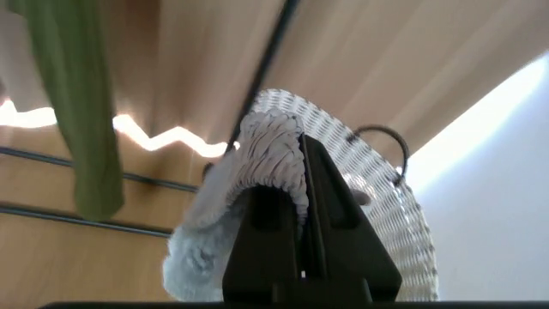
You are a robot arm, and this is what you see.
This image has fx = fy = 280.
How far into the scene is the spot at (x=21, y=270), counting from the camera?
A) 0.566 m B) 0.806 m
A)
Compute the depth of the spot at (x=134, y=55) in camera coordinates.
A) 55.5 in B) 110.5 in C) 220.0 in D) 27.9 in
D)
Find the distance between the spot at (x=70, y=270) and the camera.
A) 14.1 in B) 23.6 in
B)
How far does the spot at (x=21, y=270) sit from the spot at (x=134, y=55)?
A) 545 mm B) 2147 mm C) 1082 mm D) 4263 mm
A)
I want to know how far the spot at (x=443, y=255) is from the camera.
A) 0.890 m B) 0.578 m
A)
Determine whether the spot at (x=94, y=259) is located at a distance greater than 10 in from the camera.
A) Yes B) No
A)
